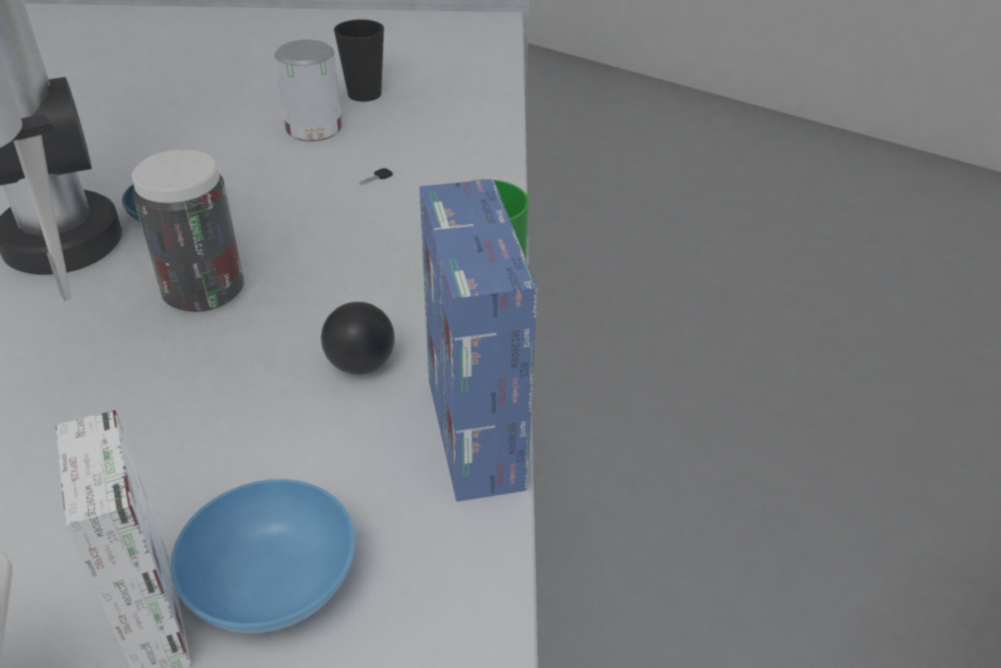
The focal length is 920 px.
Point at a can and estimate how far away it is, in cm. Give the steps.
Location: (308, 89)
Edges: (303, 40), (313, 140)
Size in the image = √((313 - 303)² + (140 - 40)²) = 100 px
Real size ≈ 12.4 cm
Depth = focal length · real size / size in the image = 920 · 12.4 / 100 = 114.1 cm
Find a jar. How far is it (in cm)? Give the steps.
Location: (188, 229)
Edges: (169, 151), (209, 310)
Size in the image = √((209 - 169)² + (310 - 151)²) = 164 px
Real size ≈ 15.7 cm
Depth = focal length · real size / size in the image = 920 · 15.7 / 164 = 88.1 cm
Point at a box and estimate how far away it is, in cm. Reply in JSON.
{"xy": [478, 336], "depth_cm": 63.3}
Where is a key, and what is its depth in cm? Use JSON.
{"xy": [378, 175], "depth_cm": 112.8}
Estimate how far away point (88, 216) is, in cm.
99.0
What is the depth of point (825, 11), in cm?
279.0
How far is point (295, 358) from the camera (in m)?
0.870
